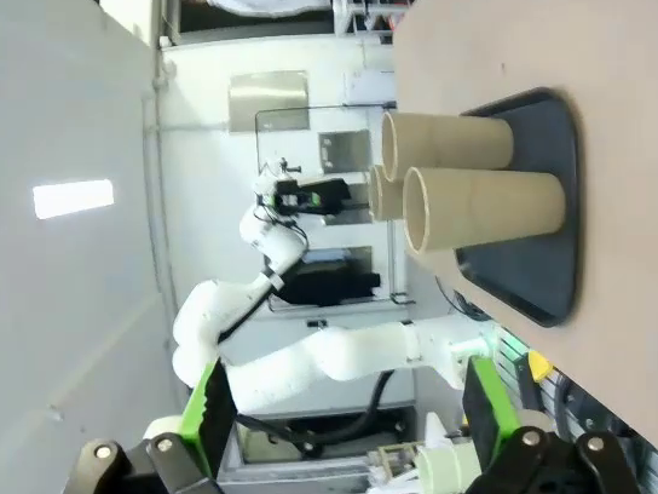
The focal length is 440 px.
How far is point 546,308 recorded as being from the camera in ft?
1.50

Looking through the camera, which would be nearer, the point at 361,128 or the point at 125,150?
the point at 125,150

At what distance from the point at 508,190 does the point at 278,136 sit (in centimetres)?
399.8

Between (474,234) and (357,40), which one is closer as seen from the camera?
(474,234)

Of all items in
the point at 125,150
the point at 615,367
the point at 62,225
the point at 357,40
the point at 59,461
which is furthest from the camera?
the point at 357,40

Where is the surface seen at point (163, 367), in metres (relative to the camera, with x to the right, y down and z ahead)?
(-1.626, 1.178, 3.997)

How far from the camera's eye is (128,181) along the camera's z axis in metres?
3.53

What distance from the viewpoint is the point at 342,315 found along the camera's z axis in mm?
4462

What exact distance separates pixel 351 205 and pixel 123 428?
2.89 meters

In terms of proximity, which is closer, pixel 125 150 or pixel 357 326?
pixel 125 150

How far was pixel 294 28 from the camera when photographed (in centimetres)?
408.9

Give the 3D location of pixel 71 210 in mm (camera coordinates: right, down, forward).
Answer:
(-1710, -244, 2568)

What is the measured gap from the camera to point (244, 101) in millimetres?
4159

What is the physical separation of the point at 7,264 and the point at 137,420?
1.92m

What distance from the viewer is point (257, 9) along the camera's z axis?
2.34 metres

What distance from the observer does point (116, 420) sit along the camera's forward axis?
2872mm

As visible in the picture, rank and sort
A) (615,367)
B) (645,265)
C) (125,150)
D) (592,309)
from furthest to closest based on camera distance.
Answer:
(125,150), (592,309), (615,367), (645,265)

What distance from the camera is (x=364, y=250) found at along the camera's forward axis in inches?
173.59

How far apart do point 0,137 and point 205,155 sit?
249.2cm

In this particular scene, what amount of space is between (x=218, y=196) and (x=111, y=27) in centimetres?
194.5

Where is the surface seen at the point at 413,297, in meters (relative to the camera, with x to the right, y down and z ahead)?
(0.848, 0.508, 4.356)

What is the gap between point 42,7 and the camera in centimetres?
202.4

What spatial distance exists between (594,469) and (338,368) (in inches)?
34.14
